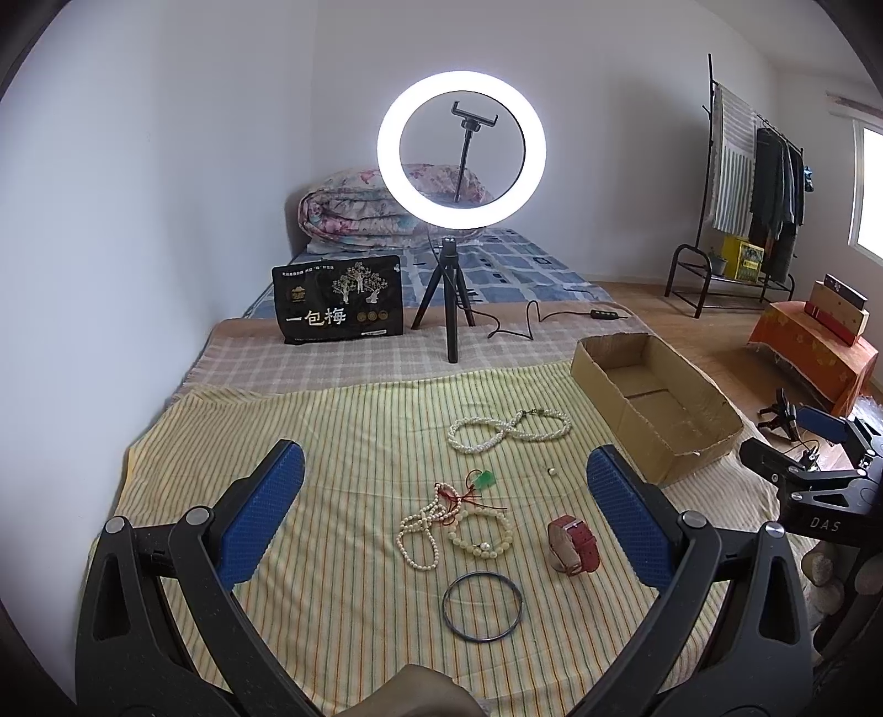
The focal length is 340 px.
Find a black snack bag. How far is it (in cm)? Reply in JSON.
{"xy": [338, 301], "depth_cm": 58.6}
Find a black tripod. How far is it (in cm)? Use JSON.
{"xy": [461, 166], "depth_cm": 46.9}
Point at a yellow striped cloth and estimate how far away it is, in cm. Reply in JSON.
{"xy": [342, 431], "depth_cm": 40.9}
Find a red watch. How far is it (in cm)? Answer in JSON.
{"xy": [574, 546], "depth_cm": 23.2}
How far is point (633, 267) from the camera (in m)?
1.97
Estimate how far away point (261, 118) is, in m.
0.74
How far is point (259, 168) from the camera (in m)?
0.79
